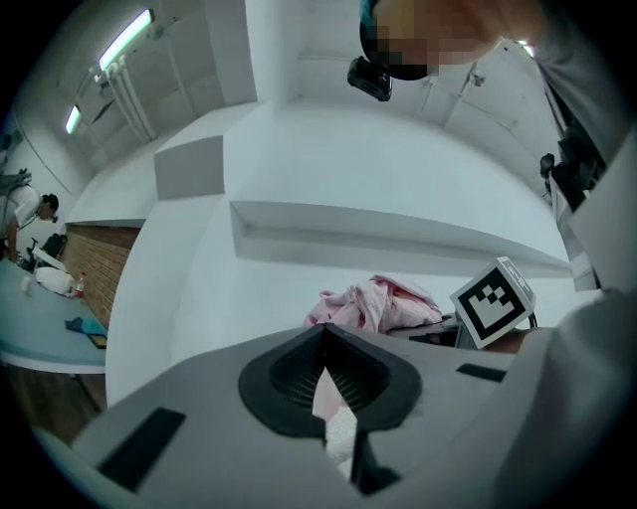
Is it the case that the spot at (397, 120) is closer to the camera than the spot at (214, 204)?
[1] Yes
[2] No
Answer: [2] No
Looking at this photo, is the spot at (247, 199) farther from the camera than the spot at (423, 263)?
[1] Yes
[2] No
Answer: [2] No
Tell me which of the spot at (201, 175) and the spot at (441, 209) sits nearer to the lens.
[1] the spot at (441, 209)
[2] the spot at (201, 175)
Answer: [2] the spot at (201, 175)
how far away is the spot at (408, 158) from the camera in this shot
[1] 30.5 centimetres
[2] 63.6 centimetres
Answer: [2] 63.6 centimetres
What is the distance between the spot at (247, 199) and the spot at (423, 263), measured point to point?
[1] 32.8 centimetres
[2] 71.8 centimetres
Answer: [2] 71.8 centimetres
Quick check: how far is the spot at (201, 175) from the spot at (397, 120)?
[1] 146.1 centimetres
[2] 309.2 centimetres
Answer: [1] 146.1 centimetres
